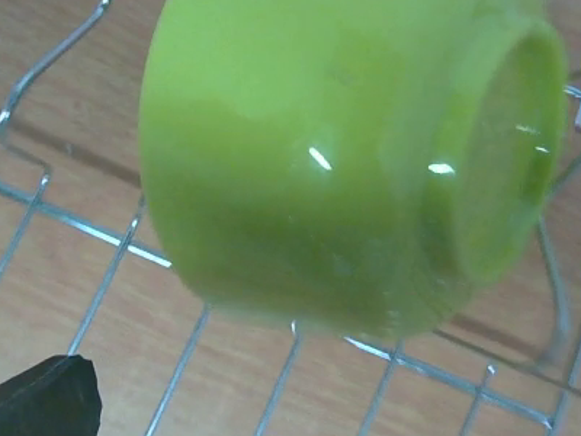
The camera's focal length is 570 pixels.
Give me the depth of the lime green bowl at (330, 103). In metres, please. Its depth is about 0.096 metres.
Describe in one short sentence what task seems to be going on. A piece of dishware seems to be being placed in or taken from a wire rack.
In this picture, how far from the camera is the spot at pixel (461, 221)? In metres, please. That's 0.104 metres.
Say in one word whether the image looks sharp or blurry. Blurry
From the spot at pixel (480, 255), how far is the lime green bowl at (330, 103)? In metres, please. About 0.049 metres.
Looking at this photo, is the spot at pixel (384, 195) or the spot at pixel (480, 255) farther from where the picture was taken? The spot at pixel (480, 255).
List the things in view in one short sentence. A shiny lime green bowl or cup, a metal wire rack, a brown wood-like surface and a dark gripper tip are in view.
